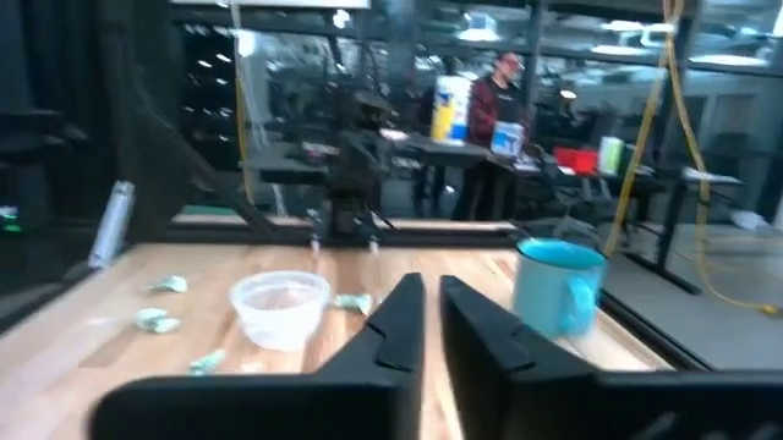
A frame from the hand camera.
**Question:** Please provide the x, y, z coordinates, in metres, of the teal mug in a frame centered at the closed fingertips of the gripper and aligned with the camera (x right, y down, z forward).
**Answer:** [0.179, 0.035, 0.346]

